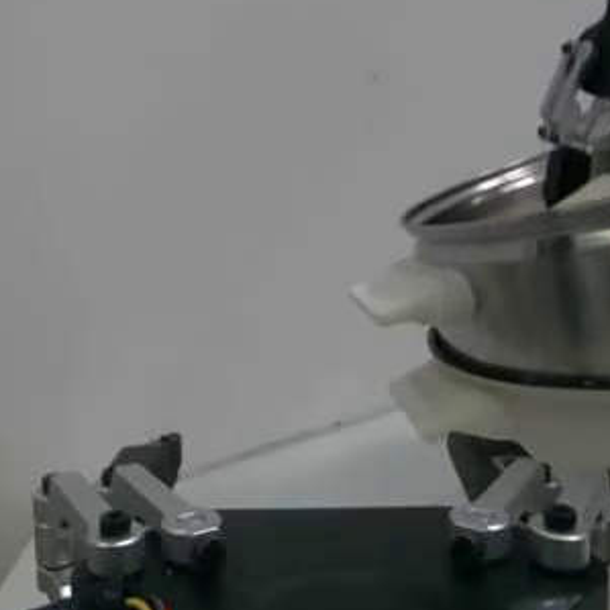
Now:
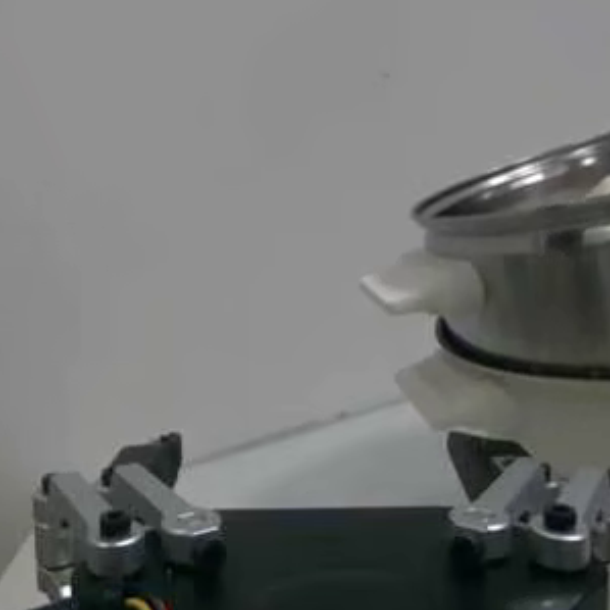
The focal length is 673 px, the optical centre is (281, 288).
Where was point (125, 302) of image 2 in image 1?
[116, 314]
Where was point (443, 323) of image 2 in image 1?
[435, 333]
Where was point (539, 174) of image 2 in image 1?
[530, 178]
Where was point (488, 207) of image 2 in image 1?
[478, 213]
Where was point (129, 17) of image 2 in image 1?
[115, 26]
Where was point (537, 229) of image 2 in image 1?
[528, 236]
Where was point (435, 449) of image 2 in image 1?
[434, 455]
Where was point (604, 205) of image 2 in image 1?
[594, 210]
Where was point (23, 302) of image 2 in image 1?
[13, 316]
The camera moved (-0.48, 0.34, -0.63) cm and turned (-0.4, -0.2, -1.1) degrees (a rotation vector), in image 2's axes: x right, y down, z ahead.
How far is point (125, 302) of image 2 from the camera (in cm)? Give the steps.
In image 1: (116, 314)
Lens distortion: small
Corrected for the turn = (116, 314) rotated by (0.4, 0.2, 1.1) degrees = (118, 306)
Parallax in x = 118 − 125 = -7 px, too small to triangulate
Estimated depth ≈ 68.1 cm
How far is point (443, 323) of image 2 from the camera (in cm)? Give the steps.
In image 1: (435, 333)
Lens distortion: small
Corrected for the turn = (435, 333) rotated by (0.4, 0.2, 1.1) degrees = (437, 331)
Parallax in y = 331 − 323 = 8 px, too small to triangulate
Estimated depth ≈ 37.6 cm
